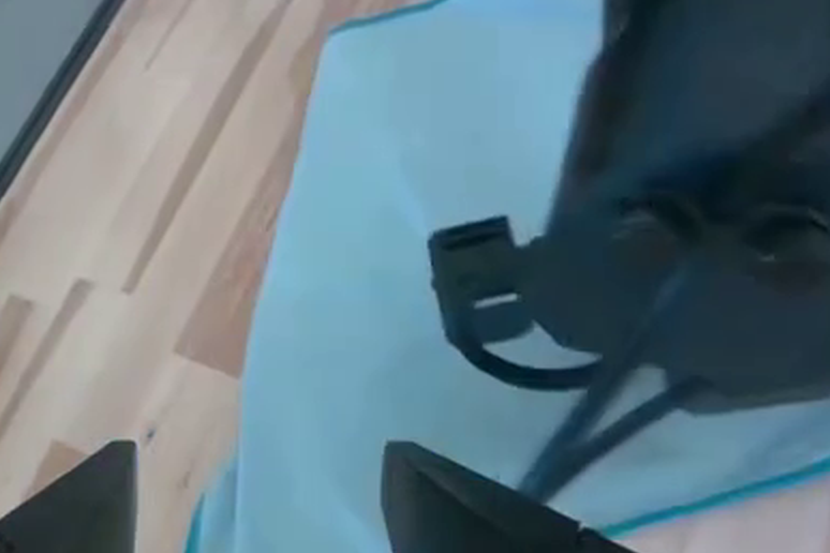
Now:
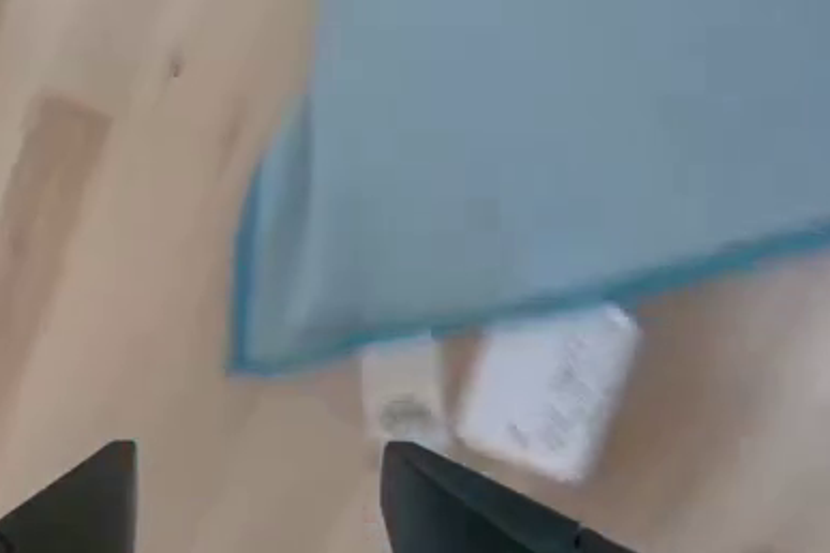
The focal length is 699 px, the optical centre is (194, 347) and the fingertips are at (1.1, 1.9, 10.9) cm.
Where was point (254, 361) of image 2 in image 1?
out of view
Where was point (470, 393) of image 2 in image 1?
out of view
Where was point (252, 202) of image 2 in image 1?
[196, 517]
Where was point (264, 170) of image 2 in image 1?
[206, 498]
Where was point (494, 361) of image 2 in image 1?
out of view
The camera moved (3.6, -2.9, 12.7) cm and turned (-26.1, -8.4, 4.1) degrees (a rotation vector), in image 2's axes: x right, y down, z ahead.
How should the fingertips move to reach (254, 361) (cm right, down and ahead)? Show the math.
Same point in image 1: out of view, so can't triangulate
Depth by eye ≈ 24.0 cm
Right of the camera = (x − centre x) × depth / focal length = (254 − 194) × 24.0 / 699 = 2.1 cm
Down from the camera = (y − centre y) × depth / focal length = (361 − 347) × 24.0 / 699 = 0.5 cm
From the fingertips = (right, down, depth) − fingertips = (2.1, 0.5, 24.0) − (1.1, 1.9, 10.9) = (1.0, -1.4, 13.1) cm
Between the fingers? no
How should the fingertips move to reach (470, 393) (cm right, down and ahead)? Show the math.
Same point in image 1: out of view, so can't triangulate
Depth by eye ≈ 20.9 cm
Right of the camera = (x − centre x) × depth / focal length = (470 − 194) × 20.9 / 699 = 8.3 cm
Down from the camera = (y − centre y) × depth / focal length = (393 − 347) × 20.9 / 699 = 1.4 cm
From the fingertips = (right, down, depth) − fingertips = (8.3, 1.4, 20.9) − (1.1, 1.9, 10.9) = (7.2, -0.5, 10.0) cm
Between the fingers? no
